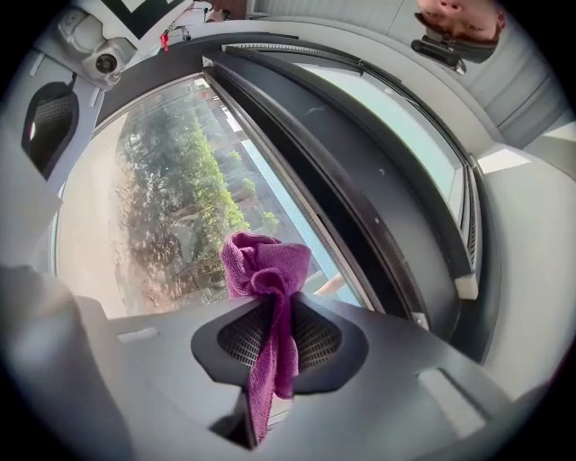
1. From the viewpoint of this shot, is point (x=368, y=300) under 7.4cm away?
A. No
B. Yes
A.
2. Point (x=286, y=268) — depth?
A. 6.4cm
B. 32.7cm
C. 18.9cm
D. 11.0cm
D.
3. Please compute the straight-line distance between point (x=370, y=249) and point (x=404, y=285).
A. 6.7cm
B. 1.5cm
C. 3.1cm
A.
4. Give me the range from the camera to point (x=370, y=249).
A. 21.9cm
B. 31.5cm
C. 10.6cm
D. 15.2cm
D.
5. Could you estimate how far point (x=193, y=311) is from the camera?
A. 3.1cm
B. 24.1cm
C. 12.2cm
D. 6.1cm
D.
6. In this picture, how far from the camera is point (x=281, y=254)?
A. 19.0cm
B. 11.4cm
B.
